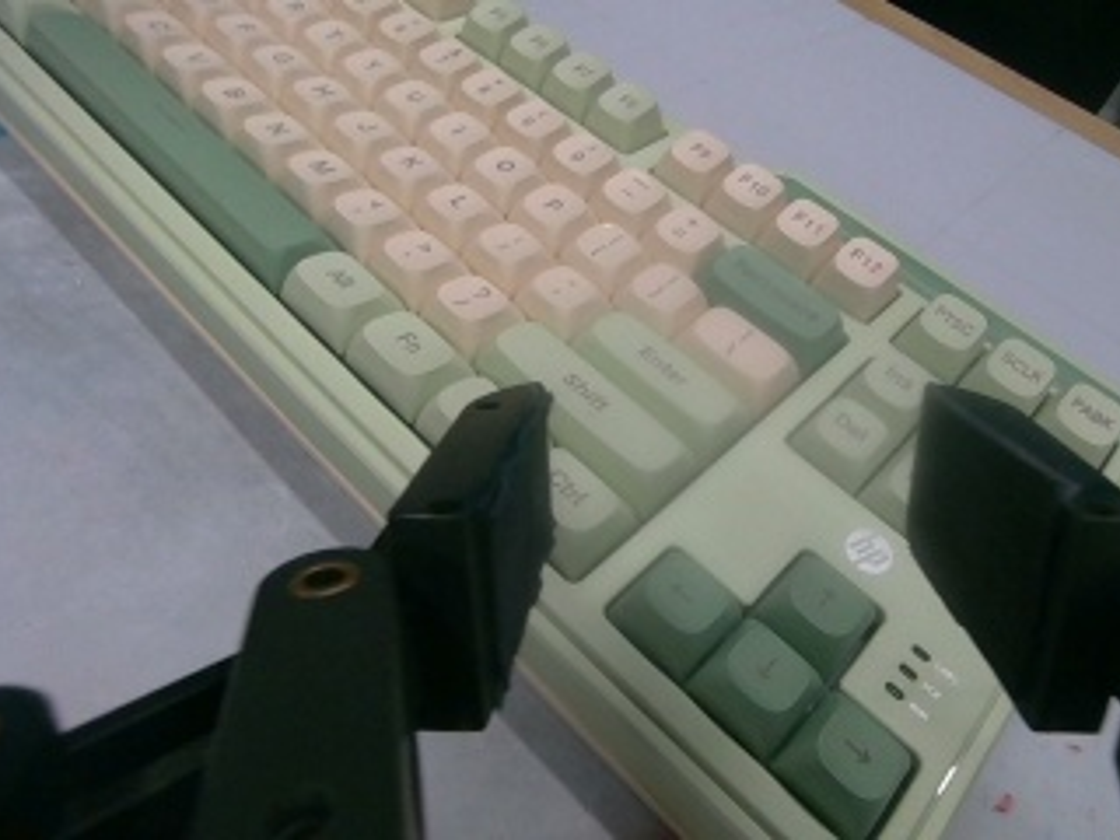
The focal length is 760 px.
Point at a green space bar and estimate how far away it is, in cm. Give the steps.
Pixel: (222, 187)
Edge pixels: (149, 166), (194, 117)
Size in pixels = sqrt((194 - 149)**2 + (166 - 117)**2) = 67 px
Physical size ~ 1.6 cm
Distance = focal length * physical size / size in pixels = 760 * 1.6 / 67 = 18.1 cm
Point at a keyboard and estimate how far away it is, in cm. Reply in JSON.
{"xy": [421, 208], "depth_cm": 18.6}
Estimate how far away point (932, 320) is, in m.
0.187
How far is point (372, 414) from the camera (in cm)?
15.2
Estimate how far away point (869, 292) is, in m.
0.191
